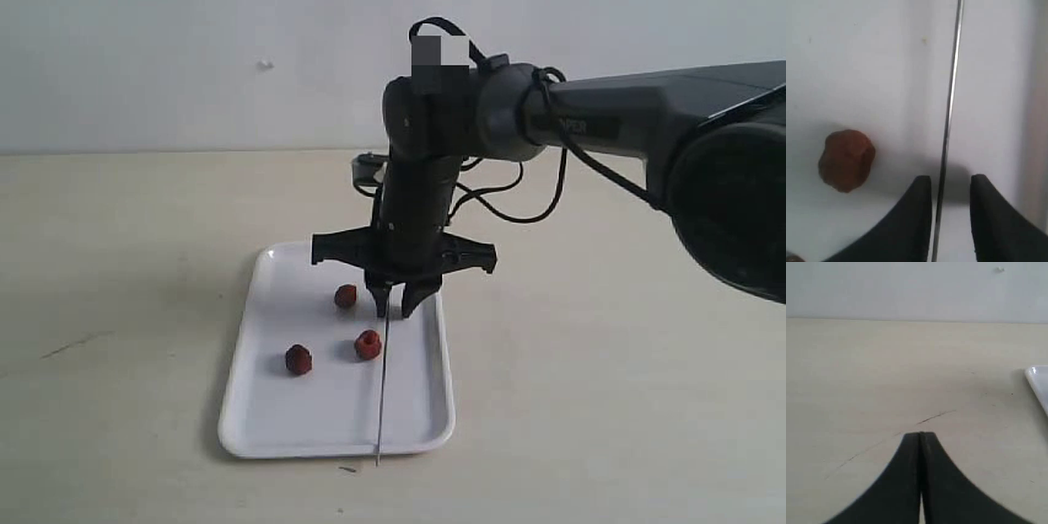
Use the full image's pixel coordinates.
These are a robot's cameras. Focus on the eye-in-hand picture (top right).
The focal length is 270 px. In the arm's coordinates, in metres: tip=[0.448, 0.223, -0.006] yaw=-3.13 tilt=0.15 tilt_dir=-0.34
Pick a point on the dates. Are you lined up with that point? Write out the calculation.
Dates: at (846, 160)
Where the gripper would land: (954, 185)
Error right in the picture ≈ -0.045 m
Error up in the picture ≈ 0.017 m
Picture right, in the arm's axes = (cos(yaw), sin(yaw)) = (cos(-3.13), sin(-3.13)) = (-1.000, -0.012)
Picture up, in the arm's axes = (-sin(yaw), cos(yaw)) = (0.012, -1.000)
Move = error right × picture right + error up × picture up = -0.045 × (-1.000, -0.012) + 0.017 × (0.012, -1.000) = (0.045, -0.016) m
Goal = tip + move = (0.448, 0.223) + (0.045, -0.016) = (0.493, 0.207) m
Length of the move = √(0.045² + (-0.016)²) = 0.048 m
Lined up (within 0.02 m)? 0.048 ≥ 0.02, so no
